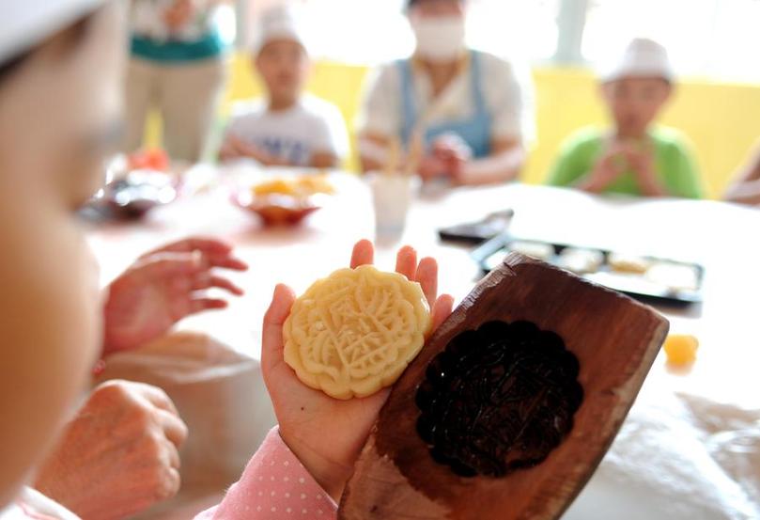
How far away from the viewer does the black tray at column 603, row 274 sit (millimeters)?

About 1588 mm.

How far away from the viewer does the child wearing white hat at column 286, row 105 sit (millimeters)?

About 3215 mm.

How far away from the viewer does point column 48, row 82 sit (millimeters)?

About 751 mm.

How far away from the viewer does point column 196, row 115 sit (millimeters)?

About 3766 mm.

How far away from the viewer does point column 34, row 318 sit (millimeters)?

About 753 mm.

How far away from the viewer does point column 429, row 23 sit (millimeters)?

About 2868 mm.

